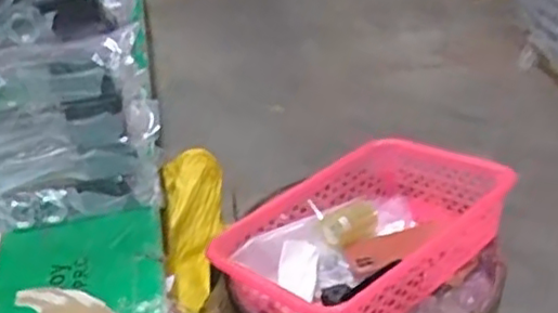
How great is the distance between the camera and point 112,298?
636mm

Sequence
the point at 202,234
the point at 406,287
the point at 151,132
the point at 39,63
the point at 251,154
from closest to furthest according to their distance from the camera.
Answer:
1. the point at 39,63
2. the point at 151,132
3. the point at 406,287
4. the point at 202,234
5. the point at 251,154

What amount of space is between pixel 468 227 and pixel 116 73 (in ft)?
1.53

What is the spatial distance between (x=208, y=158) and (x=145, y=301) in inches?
23.15

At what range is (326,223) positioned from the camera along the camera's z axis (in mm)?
961

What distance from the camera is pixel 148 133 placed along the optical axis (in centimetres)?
68.3

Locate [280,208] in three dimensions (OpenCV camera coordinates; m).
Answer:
(0.002, 0.070, 0.962)

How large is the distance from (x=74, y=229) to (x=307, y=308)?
0.24 m

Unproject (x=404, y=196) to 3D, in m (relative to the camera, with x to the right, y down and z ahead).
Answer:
(0.179, 0.057, 1.003)

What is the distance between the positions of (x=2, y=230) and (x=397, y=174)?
0.53 meters

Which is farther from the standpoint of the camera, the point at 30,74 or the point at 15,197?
the point at 15,197

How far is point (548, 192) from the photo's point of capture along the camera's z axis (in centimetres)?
160.5

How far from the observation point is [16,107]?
644 mm

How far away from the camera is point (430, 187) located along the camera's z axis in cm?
97.4

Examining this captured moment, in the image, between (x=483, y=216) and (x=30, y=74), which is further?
(x=483, y=216)

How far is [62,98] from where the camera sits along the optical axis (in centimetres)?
64.1

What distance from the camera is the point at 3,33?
628 mm

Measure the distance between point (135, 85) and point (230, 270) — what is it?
0.28m

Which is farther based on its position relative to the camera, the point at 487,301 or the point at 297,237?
the point at 297,237

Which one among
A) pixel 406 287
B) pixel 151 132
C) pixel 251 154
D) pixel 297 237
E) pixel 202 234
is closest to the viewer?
pixel 151 132

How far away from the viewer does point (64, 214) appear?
2.360 ft

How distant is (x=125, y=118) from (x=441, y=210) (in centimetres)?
48.5

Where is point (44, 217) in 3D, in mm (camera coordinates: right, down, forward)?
(-230, 60, 719)
